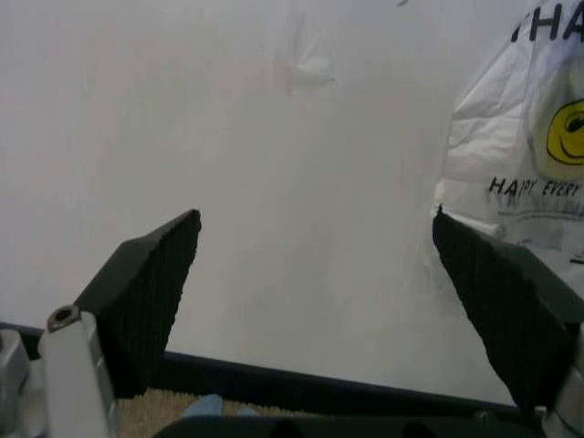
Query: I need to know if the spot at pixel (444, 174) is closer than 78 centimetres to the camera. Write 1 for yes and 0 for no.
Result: 1
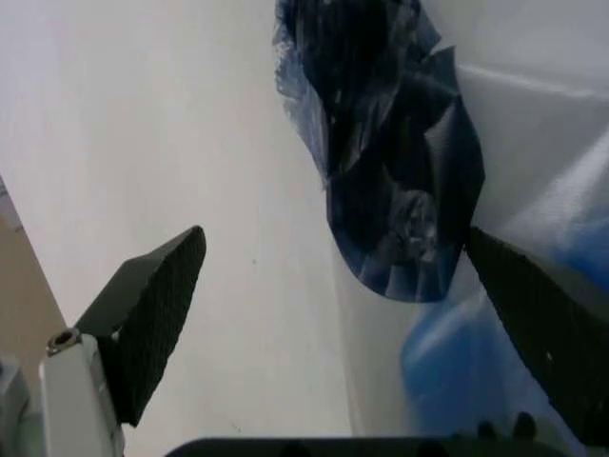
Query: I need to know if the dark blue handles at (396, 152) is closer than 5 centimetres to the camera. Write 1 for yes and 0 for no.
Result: 0
